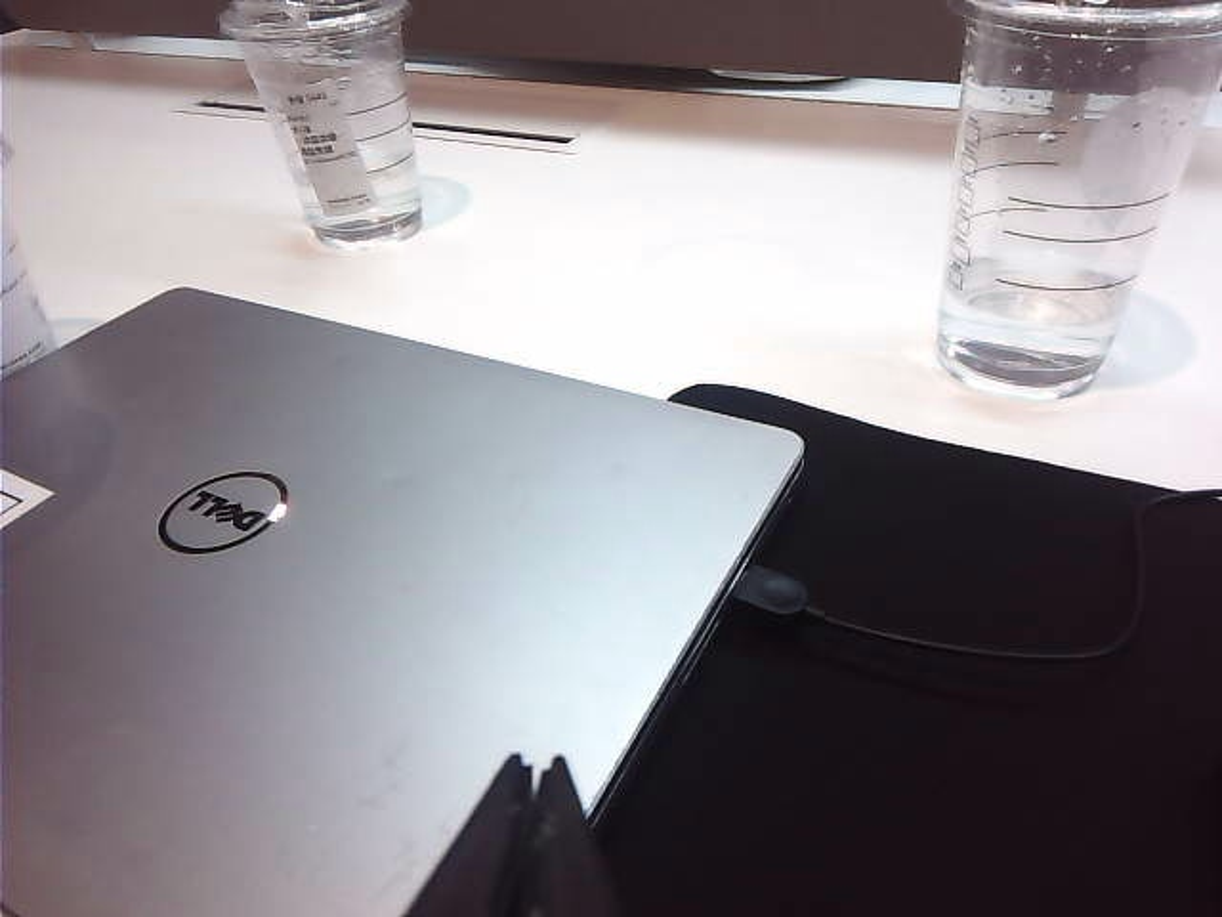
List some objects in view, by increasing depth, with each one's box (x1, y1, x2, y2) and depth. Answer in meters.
black desk mat: [600, 386, 1222, 917], 0.217 m
black USB cable: [731, 489, 1222, 663], 0.247 m
silver Dell laptop: [0, 290, 802, 917], 0.249 m
clear plastic cup: [938, 0, 1222, 399], 0.279 m
clear plastic cup: [0, 138, 55, 378], 0.370 m
clear plastic cup: [220, 0, 422, 246], 0.442 m

